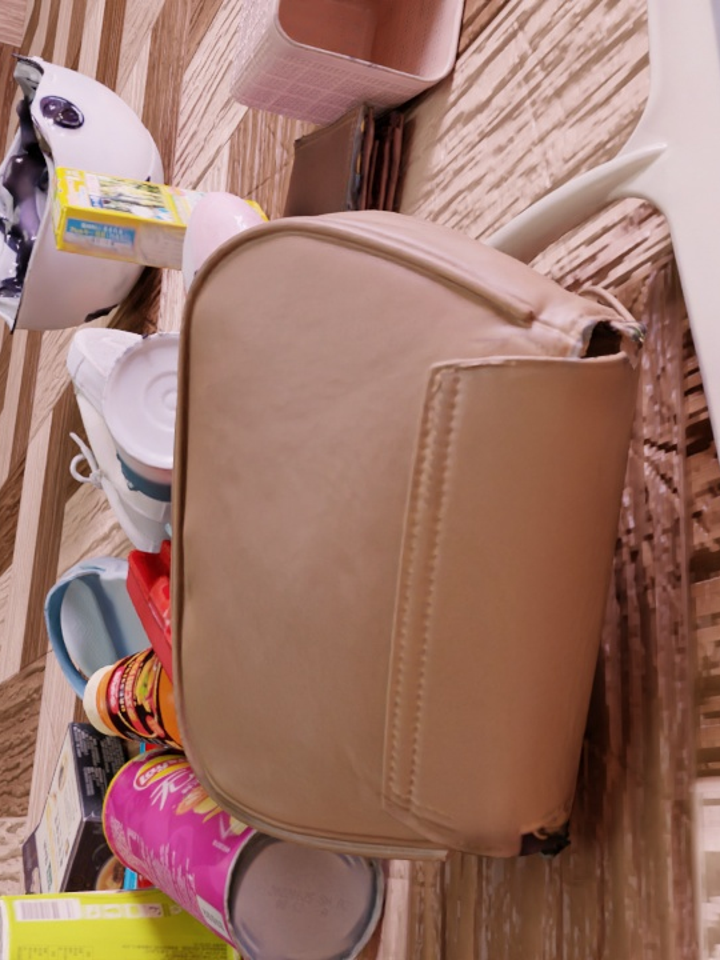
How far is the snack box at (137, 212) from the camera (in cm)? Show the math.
Opposite edges: (53, 197), (189, 220)
Physical span parallel to the image plane ≈ 8.8 cm
Span in the image = √((189 − 53)² + (220 − 197)²) = 138 px
Focal length ≈ 1220 px
Depth = focal length × physical span ÷ span in the image = 1220 × 8.8 ÷ 138 = 77.8 cm
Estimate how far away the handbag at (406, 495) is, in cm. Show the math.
Opposite edges: (406, 216), (406, 856)
Physical span parallel to the image plane ≈ 20.7 cm
Span in the image = 856 − 216 = 640 px
Depth = focal length × physical span ÷ span in the image = 1220 × 20.7 ÷ 640 = 39.5 cm
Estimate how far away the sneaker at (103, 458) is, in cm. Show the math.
Opposite edges: (95, 326), (135, 548)
Physical span parallel to the image plane ≈ 16.5 cm
Span in the image = √((135 − 95)² + (548 − 326)²) = 226 px
Depth = focal length × physical span ÷ span in the image = 1220 × 16.5 ÷ 226 = 89.1 cm
